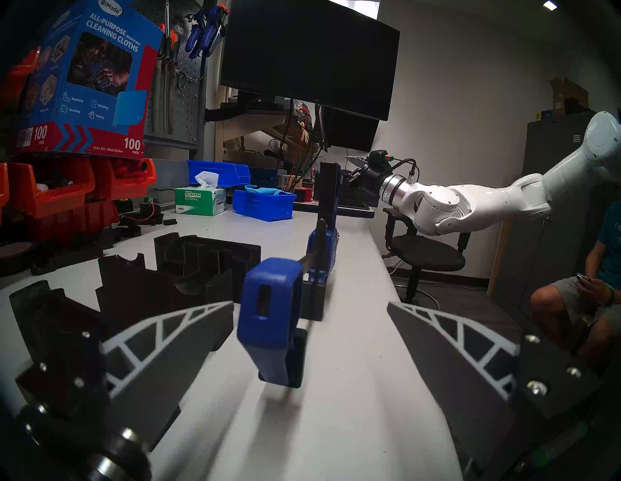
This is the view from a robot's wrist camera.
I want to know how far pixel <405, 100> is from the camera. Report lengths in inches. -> 89.7
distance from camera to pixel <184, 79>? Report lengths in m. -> 0.672
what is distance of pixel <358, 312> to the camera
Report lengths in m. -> 0.256
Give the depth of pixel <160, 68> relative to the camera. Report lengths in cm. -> 54.2
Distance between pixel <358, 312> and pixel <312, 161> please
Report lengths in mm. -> 1917
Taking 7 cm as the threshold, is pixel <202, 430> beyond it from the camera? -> yep
